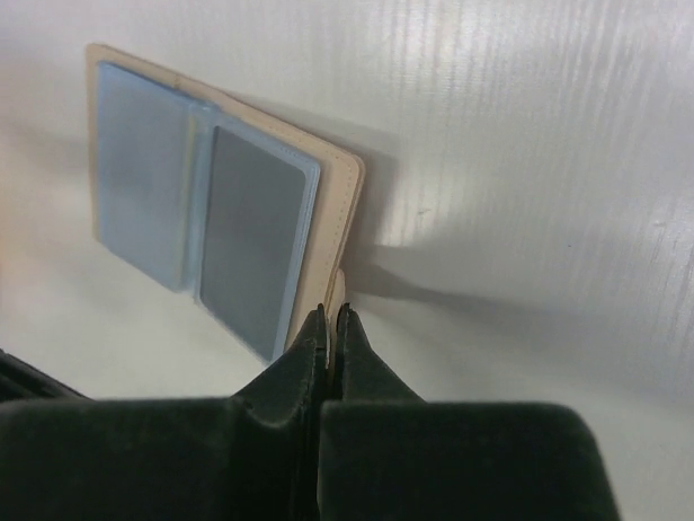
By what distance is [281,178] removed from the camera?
16.7cm

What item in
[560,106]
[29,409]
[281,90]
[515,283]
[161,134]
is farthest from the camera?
[161,134]

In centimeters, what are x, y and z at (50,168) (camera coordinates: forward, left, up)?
(25.8, 17.3, 5.4)

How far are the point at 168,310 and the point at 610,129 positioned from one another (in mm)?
221

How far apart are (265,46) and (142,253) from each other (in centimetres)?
12.5

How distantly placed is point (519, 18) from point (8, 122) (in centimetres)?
28.9

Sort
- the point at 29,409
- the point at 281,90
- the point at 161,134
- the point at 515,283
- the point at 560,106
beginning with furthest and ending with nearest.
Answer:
the point at 161,134 → the point at 281,90 → the point at 515,283 → the point at 560,106 → the point at 29,409

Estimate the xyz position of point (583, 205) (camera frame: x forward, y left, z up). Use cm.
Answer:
(12.7, -6.9, 1.6)

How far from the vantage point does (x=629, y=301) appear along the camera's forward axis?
12.9 centimetres

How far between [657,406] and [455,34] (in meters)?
0.129

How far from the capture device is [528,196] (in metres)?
0.134

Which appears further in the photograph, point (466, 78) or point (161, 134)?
point (161, 134)

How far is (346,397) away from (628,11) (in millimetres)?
116

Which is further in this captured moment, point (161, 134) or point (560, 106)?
point (161, 134)

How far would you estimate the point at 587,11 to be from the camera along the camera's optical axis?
11.3 centimetres

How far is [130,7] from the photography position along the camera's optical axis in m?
0.190

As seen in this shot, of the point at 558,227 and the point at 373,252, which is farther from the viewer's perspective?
the point at 373,252

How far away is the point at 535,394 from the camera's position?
0.501 ft

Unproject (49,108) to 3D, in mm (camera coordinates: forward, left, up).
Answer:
(241, 162, 82)

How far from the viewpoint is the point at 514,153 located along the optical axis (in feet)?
0.433

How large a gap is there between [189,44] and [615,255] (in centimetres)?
17.5

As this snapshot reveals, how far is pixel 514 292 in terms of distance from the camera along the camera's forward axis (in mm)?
145

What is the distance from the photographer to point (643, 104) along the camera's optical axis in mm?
113
